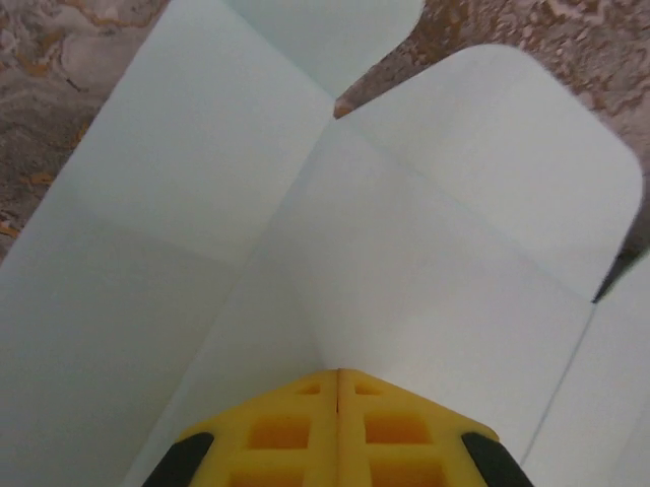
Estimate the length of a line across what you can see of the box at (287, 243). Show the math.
Physical span ≈ 16.4 cm
Edges: (16, 243), (620, 243)
Apparent span = 620 − 16 = 604 px
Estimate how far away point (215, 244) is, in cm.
9.0
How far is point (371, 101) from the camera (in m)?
0.099
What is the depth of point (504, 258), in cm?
11.5
